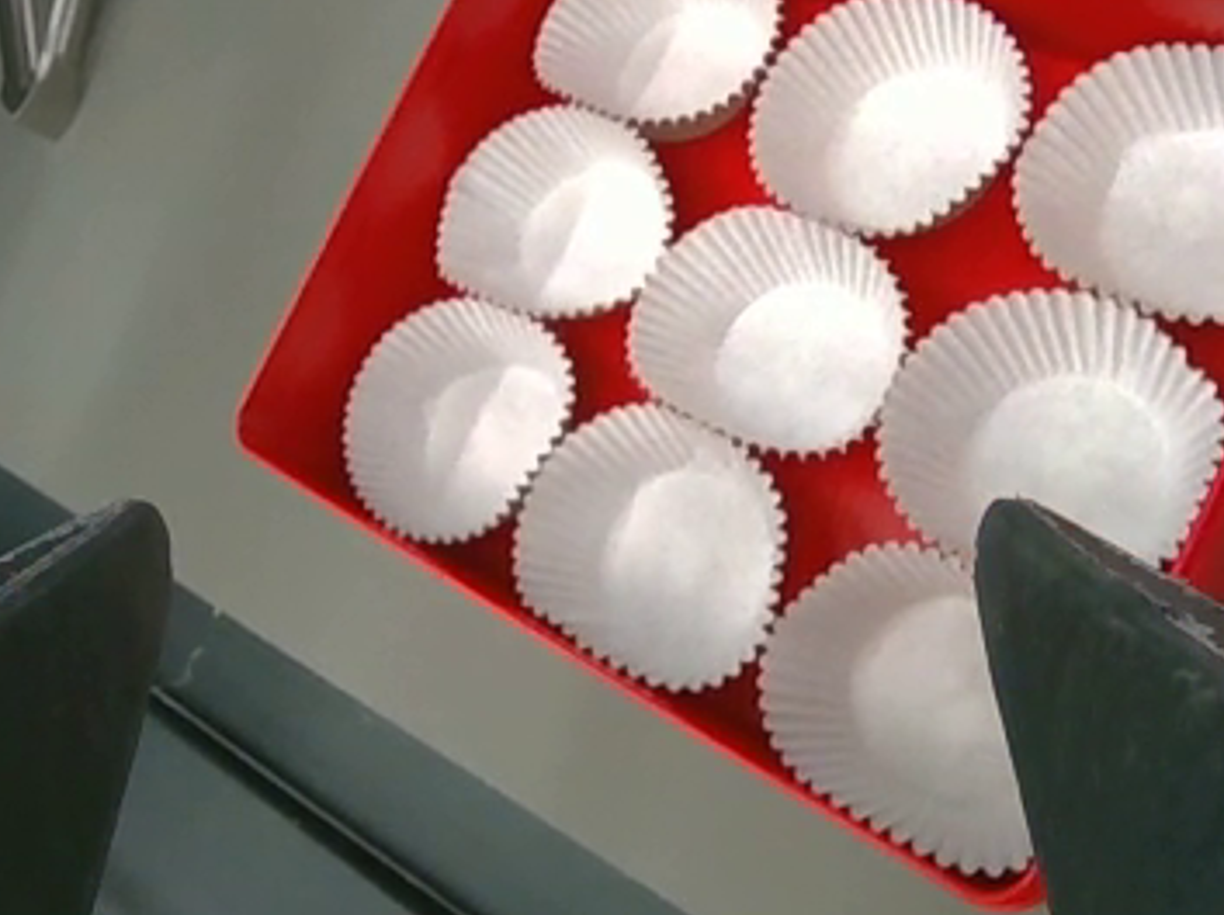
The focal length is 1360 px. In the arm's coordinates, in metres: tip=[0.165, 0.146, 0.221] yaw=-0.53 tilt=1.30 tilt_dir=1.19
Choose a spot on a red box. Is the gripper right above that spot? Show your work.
Red box: pixel (1076, 8)
Where the gripper would land: (994, 728)
Gap right in the image ≈ 0.047 m
Gap up in the image ≈ 0.167 m
Image right, in the arm's axes = (cos(yaw), sin(yaw)) = (cos(-0.53), sin(-0.53)) = (0.863, -0.506)
Image up, in the arm's axes = (-sin(yaw), cos(yaw)) = (0.506, 0.863)
Move = gap right × image right + gap up × image up = 0.047 × (0.863, -0.506) + 0.167 × (0.506, 0.863) = (0.125, 0.120) m
Target = tip + move = (0.165, 0.146) + (0.125, 0.120) = (0.290, 0.266) m
Length of the move = √(0.125² + 0.120²) = 0.173 m
Lined up (within 0.02 m)? 0.173 ≥ 0.02, so no
